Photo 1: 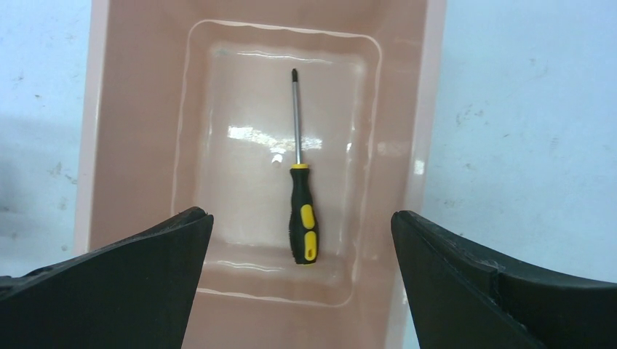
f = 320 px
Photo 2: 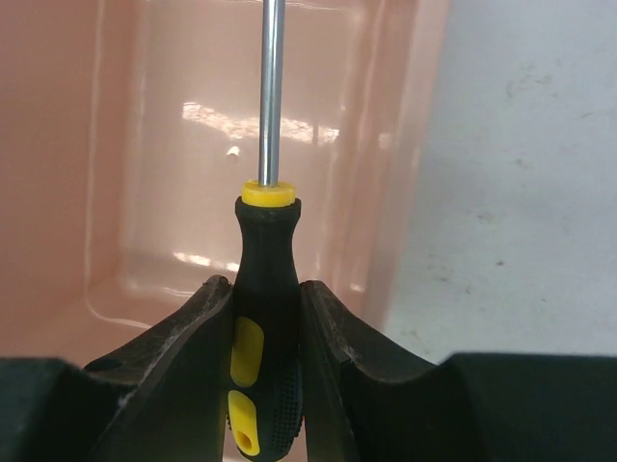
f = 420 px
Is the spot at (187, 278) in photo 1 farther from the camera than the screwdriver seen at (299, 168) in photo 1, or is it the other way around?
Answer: The screwdriver seen at (299, 168) in photo 1.
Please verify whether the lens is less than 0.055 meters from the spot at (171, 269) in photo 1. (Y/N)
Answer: N.
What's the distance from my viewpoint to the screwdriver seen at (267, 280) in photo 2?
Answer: About 0.126 meters.
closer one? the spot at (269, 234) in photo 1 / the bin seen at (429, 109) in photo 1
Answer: The bin seen at (429, 109) in photo 1.
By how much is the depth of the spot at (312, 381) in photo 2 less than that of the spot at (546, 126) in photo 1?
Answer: 0.231 meters.
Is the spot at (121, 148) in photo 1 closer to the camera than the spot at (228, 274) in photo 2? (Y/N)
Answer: Y.
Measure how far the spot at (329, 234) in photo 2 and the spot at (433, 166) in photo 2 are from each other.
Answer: About 0.089 meters.
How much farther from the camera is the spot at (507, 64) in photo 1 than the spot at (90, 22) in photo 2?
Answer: 0.073 meters.
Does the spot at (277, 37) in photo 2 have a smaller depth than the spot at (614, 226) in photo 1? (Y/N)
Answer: Y.
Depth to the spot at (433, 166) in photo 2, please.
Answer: About 0.307 meters.
